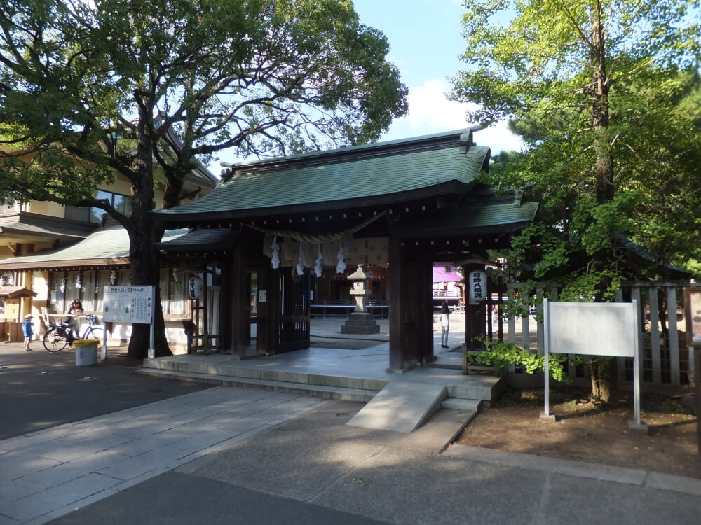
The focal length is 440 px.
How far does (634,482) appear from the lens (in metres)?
4.49

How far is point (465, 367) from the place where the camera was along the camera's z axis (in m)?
8.68

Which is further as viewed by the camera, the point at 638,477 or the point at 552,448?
the point at 552,448

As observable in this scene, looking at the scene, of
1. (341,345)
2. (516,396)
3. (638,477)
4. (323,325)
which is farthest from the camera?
(323,325)

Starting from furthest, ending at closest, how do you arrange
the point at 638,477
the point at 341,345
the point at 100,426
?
the point at 341,345, the point at 100,426, the point at 638,477

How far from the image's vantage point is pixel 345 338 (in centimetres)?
1767

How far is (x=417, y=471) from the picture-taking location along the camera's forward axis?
16.0ft

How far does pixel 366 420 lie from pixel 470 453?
1750 mm

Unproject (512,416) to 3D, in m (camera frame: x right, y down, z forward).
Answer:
(2.51, 2.39, 6.83)

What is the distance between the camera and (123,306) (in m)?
11.9

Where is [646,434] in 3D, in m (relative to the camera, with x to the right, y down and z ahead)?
(3.95, 2.29, 5.88)

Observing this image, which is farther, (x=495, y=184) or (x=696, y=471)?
(x=495, y=184)

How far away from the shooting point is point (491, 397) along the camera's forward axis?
736cm

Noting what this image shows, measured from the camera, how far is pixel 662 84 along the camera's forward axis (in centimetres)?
679

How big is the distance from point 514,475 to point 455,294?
35.0m

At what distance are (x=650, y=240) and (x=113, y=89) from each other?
38.4 ft

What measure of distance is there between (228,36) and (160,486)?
10067 mm

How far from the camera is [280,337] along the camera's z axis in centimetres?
1266

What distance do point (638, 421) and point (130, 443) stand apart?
6.84m

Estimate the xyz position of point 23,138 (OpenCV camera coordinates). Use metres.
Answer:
(-7.21, -2.74, 9.73)

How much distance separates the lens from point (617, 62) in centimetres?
709

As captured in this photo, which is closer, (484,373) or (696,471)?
(696,471)

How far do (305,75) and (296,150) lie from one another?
3299 millimetres
